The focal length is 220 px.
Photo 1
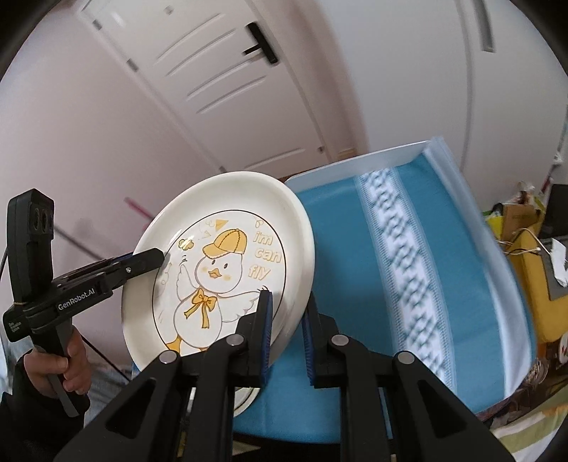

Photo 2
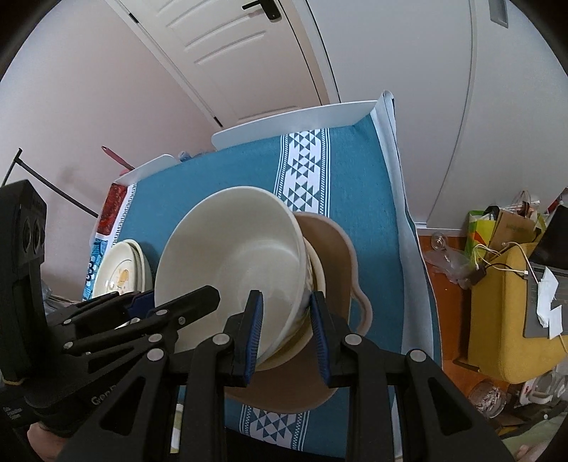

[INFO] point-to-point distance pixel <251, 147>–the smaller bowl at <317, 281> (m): 0.253
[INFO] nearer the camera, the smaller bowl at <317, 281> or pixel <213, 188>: smaller bowl at <317, 281>
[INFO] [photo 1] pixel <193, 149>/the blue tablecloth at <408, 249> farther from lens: pixel <193, 149>
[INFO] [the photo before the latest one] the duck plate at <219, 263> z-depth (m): 0.175
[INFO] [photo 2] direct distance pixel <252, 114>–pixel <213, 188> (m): 1.282
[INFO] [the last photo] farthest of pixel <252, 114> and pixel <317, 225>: pixel <252, 114>
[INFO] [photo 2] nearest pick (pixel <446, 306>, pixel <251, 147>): pixel <251, 147>
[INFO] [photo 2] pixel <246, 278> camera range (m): 0.167
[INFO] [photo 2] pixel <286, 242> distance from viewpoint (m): 0.156
